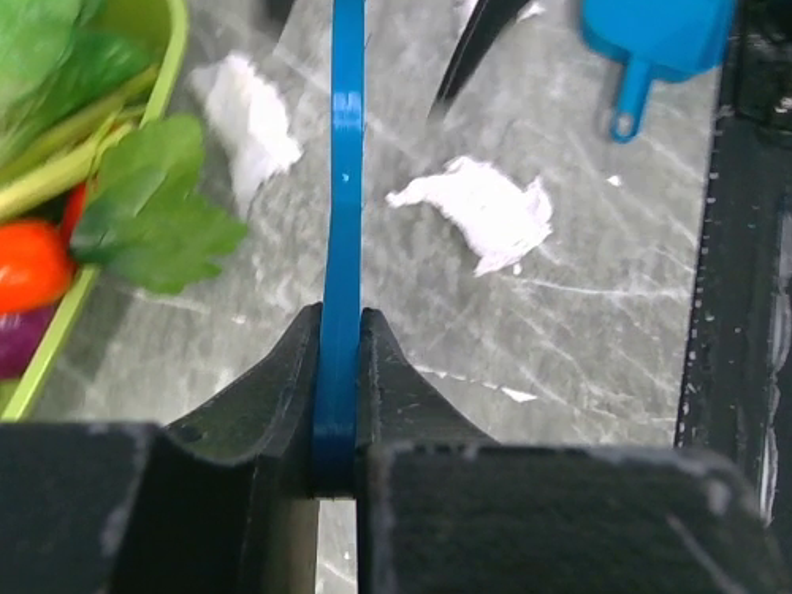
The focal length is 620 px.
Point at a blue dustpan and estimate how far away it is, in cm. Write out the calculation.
Location: (653, 19)
Endpoints: (583, 34), (716, 65)
Span in pixels = sqrt((716 - 583)**2 + (65 - 34)**2) = 137 px
Physical span ~ 11.1 cm
Depth = focal length * physical span / span in pixels = 620 * 11.1 / 137 = 50.2 cm
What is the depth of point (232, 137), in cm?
42.5
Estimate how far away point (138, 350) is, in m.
0.396
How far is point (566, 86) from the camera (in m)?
0.480
